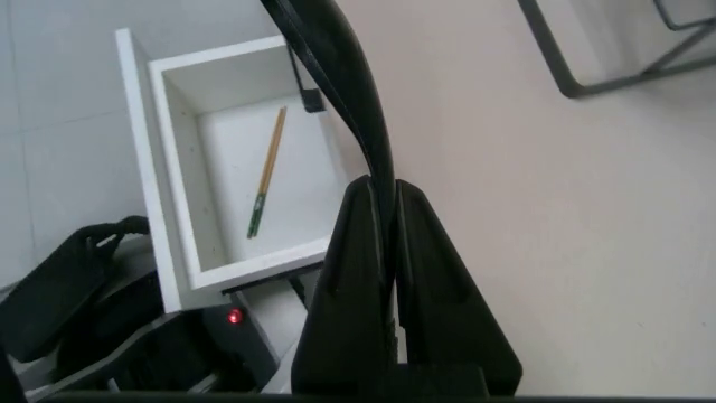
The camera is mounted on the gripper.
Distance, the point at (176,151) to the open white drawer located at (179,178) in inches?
1.5

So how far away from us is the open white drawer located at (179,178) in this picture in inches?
19.1

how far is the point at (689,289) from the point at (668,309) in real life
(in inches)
0.9

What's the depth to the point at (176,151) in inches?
19.5

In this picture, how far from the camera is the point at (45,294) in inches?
26.5

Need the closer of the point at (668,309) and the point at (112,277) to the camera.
point at (668,309)

